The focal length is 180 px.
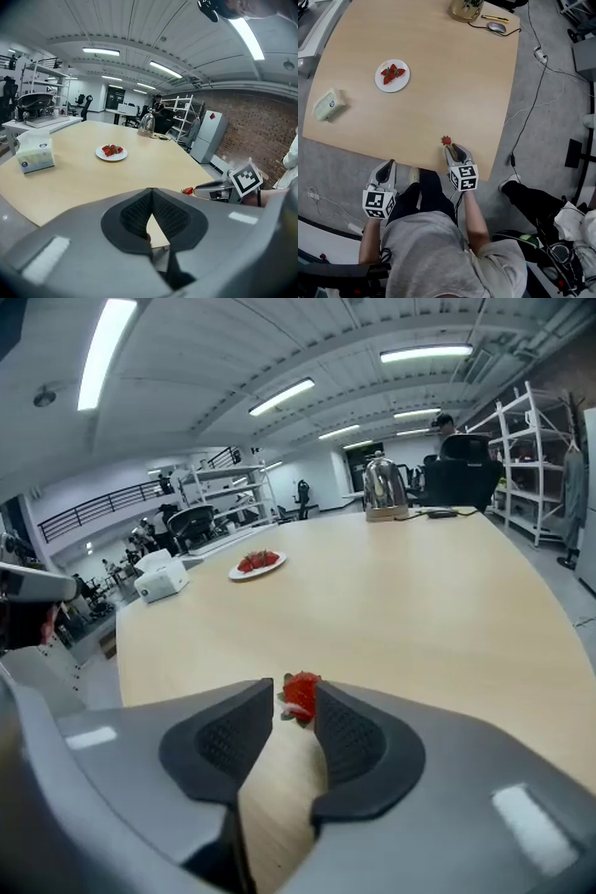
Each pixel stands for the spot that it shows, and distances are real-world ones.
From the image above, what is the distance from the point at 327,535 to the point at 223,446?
4500 mm

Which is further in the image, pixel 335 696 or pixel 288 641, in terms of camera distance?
pixel 288 641

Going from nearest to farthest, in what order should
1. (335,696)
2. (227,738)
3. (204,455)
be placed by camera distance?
(227,738), (335,696), (204,455)

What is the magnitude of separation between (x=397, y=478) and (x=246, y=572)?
559mm

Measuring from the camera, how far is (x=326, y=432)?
413.6 cm

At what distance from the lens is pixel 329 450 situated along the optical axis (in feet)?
15.871

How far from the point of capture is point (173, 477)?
4892 millimetres

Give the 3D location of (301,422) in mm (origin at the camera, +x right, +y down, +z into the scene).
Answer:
(84, -4263, 3474)

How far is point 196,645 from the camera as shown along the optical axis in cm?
23.6

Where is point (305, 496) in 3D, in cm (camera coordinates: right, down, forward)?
(9.3, -135.8, 232.0)

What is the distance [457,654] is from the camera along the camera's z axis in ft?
0.408

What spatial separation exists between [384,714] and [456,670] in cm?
10.4

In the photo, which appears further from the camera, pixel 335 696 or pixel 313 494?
pixel 313 494

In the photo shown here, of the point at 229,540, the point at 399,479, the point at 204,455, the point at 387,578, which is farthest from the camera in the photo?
the point at 204,455

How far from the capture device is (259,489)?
13.245 feet

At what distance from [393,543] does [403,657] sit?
31.1 cm

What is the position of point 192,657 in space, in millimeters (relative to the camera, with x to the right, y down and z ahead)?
(-137, 81, 214)

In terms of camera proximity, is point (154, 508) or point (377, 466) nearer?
point (377, 466)

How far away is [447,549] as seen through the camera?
28.5 centimetres

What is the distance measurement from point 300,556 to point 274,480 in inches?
261.39

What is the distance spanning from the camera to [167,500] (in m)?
5.750

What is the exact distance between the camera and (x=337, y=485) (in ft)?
17.438

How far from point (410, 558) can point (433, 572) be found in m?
0.061
